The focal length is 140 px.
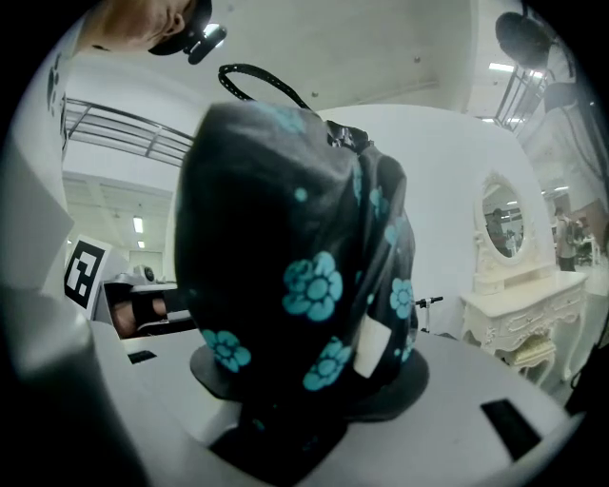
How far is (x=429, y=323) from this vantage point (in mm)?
867

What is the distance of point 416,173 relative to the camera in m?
1.08

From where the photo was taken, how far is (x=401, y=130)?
1165 millimetres

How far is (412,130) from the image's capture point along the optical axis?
3.594 feet

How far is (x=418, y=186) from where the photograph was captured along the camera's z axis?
1070 millimetres

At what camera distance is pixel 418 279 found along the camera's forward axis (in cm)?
100.9

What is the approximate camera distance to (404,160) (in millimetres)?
1143

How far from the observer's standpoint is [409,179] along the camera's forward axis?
1114mm

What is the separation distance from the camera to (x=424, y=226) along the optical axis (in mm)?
1025
